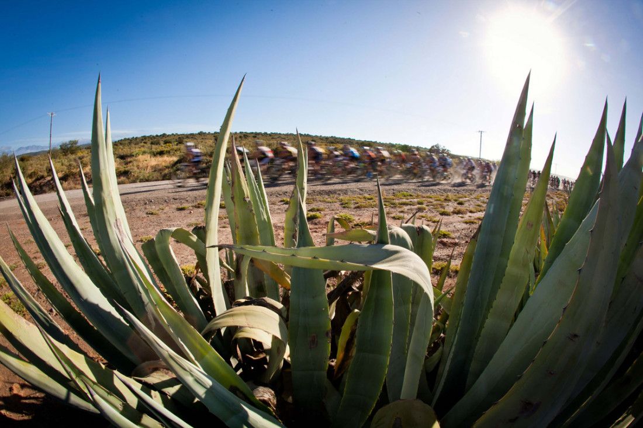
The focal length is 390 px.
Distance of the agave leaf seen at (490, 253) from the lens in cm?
~129cm
